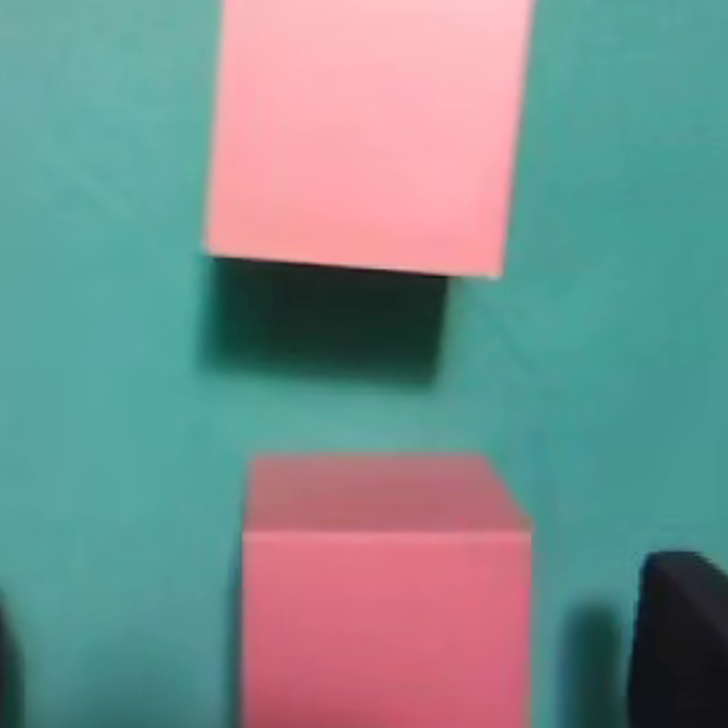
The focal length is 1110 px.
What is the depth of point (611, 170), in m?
0.140
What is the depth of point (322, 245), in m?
0.110
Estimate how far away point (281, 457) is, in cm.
14.1
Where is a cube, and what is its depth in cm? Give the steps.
Pixel: (387, 561)
Endpoints: (243, 630), (530, 630)
Size in pixels = 530 − 243 = 287 px
Physical size ≈ 2.9 cm
Depth = focal length × physical size ÷ size in pixels = 1110 × 2.9 ÷ 287 = 11.2 cm
